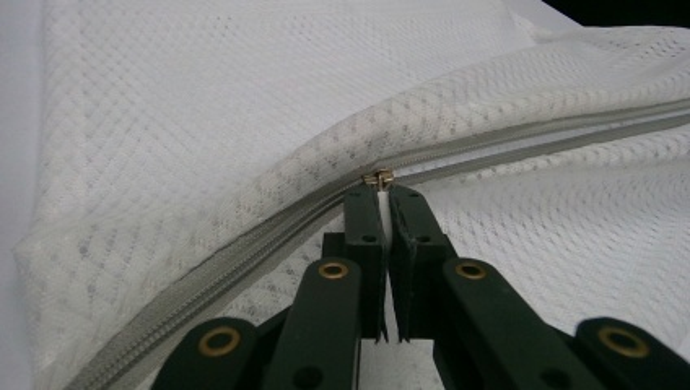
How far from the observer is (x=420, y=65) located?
9.77 inches

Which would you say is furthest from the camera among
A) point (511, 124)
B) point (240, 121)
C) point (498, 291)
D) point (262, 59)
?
point (262, 59)

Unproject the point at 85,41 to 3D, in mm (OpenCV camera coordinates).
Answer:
(-137, -81, 184)

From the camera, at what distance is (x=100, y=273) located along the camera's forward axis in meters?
0.091

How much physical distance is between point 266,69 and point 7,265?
0.485ft

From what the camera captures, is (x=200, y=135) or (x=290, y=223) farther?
(x=200, y=135)

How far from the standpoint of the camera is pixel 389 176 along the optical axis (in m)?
0.121

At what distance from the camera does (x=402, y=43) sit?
0.863 ft

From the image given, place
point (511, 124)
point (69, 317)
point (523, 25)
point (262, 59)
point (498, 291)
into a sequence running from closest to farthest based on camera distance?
point (498, 291)
point (69, 317)
point (511, 124)
point (262, 59)
point (523, 25)

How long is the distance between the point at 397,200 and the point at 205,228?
2.18 inches

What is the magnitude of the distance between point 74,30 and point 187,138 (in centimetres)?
10.3

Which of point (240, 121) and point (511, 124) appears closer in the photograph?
point (511, 124)

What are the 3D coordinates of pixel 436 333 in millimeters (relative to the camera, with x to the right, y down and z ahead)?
(20, 30, 76)

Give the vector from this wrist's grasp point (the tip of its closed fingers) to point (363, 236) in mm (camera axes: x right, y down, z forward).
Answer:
(-5, 2, -33)

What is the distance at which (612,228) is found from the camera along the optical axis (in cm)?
17.4

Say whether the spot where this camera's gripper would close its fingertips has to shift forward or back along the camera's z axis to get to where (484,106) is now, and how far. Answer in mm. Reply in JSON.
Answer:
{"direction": "forward", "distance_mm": 22}

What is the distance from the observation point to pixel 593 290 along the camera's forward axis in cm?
14.9

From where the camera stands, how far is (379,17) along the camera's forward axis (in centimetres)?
28.2

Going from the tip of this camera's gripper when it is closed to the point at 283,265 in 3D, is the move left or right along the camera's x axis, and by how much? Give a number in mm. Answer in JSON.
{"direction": "left", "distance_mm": 29}

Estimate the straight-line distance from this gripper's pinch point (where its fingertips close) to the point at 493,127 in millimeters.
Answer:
66

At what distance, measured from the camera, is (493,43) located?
299 millimetres

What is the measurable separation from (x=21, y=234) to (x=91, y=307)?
0.174 feet

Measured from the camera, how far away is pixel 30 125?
143 mm

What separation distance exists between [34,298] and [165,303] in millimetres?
30

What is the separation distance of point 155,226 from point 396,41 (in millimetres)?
221

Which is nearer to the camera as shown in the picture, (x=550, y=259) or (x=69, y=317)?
(x=69, y=317)

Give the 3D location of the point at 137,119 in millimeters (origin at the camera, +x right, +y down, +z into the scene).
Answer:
(-93, -34, 157)
